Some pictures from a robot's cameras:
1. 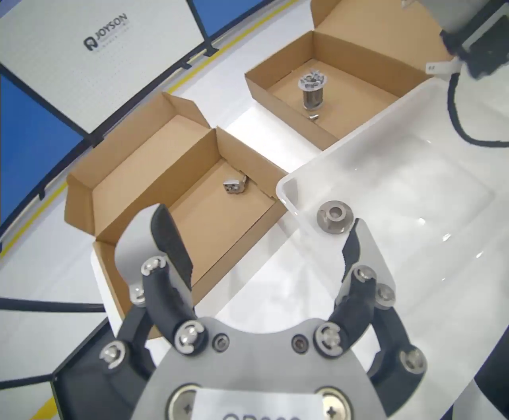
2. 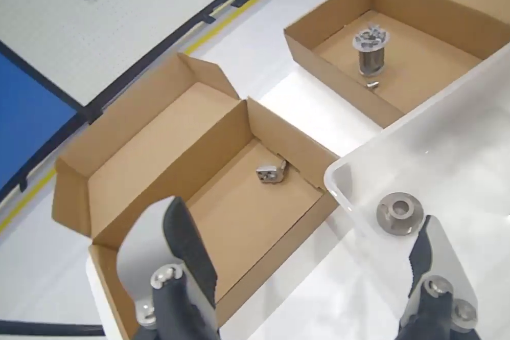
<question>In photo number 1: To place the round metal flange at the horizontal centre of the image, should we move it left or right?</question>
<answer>Left</answer>
